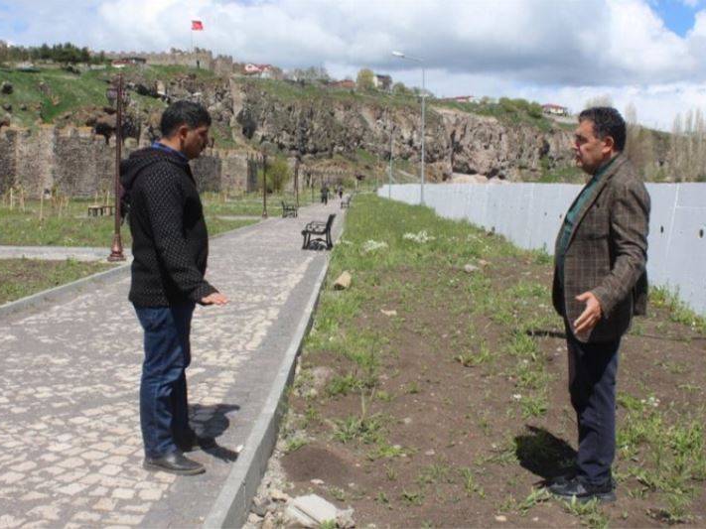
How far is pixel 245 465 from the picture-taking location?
173 inches

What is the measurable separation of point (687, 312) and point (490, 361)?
3455mm

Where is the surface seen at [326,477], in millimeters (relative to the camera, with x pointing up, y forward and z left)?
(-1263, 4713, 159)

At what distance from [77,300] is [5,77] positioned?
63.4 m

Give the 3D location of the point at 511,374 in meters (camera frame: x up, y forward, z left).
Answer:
(-0.91, 6.58, -1.31)

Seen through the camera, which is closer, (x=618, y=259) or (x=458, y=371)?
(x=618, y=259)

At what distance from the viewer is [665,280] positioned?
1060 cm

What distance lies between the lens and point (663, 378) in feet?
20.6

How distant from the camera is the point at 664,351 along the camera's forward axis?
7.12 m

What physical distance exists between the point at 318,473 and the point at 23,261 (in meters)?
11.8

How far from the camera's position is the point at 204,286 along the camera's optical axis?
4.39m

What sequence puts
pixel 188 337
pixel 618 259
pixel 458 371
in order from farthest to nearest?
pixel 458 371 → pixel 188 337 → pixel 618 259

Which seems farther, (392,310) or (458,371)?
(392,310)

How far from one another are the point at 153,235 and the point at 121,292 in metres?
7.77

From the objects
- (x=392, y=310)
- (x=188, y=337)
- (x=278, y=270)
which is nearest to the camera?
(x=188, y=337)

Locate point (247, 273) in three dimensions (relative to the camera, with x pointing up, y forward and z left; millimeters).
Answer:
(-164, 14544, 1924)

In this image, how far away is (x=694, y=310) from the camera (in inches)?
374

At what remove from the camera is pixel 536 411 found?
5679 mm

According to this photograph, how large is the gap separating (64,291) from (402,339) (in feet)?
19.2

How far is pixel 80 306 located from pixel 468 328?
5.26 meters

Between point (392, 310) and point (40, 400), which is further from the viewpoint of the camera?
point (392, 310)

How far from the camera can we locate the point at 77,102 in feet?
227

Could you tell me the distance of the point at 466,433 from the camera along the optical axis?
17.5ft
